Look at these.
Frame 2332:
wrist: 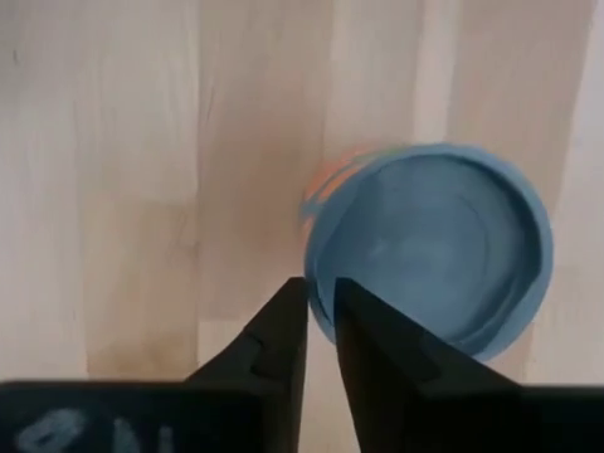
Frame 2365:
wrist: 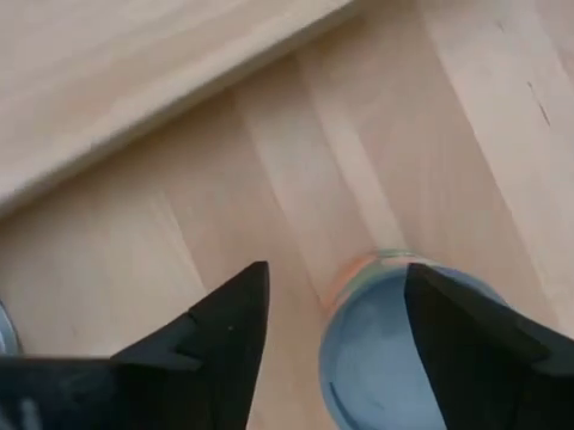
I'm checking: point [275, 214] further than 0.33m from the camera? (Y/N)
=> N
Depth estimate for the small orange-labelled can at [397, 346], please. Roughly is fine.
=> 0.17m
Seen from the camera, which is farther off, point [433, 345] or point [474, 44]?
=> point [474, 44]
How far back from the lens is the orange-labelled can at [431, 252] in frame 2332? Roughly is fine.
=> 0.13m
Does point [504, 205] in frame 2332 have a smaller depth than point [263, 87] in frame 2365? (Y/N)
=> Y
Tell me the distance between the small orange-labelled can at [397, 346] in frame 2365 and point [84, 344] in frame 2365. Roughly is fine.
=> 0.15m
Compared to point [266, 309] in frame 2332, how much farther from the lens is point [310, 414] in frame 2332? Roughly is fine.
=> 0.10m
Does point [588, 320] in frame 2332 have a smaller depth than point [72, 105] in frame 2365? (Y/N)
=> N
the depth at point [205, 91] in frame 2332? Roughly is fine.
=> 0.15m
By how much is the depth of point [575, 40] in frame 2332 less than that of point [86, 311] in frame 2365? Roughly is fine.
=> 0.04m
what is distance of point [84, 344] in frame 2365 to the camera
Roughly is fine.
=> 0.19m
